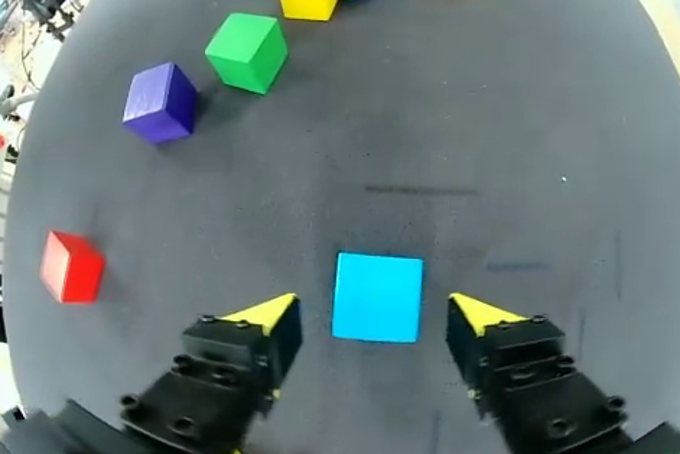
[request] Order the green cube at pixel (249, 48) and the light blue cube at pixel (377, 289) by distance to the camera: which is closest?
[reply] the light blue cube
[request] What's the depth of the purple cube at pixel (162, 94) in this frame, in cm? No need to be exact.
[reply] 11 centimetres
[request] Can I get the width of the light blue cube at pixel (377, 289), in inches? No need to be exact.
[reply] 1 inch
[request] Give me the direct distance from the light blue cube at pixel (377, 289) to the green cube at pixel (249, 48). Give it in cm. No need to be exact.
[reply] 12 centimetres
